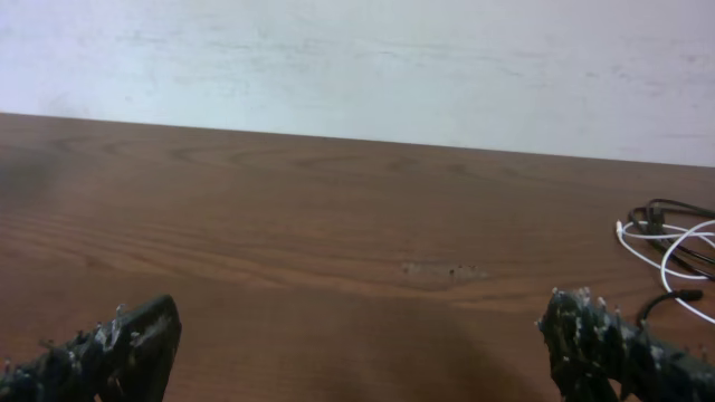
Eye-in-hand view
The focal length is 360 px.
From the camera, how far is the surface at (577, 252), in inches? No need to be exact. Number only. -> 15
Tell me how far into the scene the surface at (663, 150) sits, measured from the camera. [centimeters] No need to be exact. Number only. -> 58
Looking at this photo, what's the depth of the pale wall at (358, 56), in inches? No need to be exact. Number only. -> 22
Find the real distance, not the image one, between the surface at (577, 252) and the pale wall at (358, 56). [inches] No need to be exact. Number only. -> 16
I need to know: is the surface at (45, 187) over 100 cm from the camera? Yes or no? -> no
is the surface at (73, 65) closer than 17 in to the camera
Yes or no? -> no
